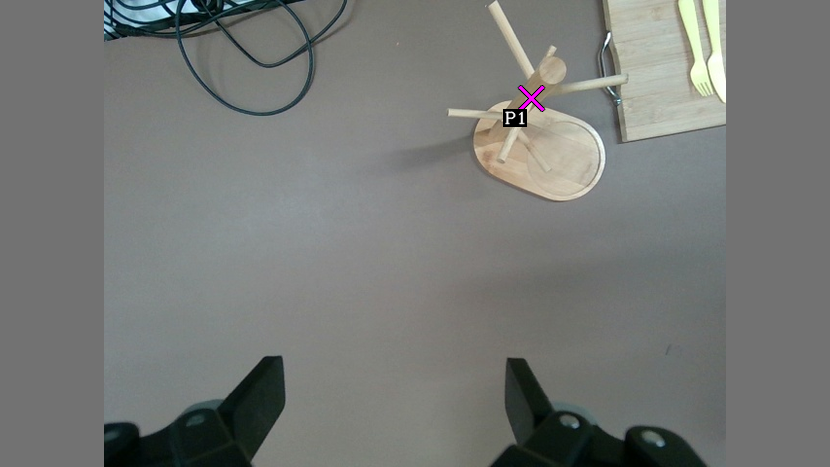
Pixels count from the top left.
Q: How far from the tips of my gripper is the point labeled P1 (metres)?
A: about 0.323 meters
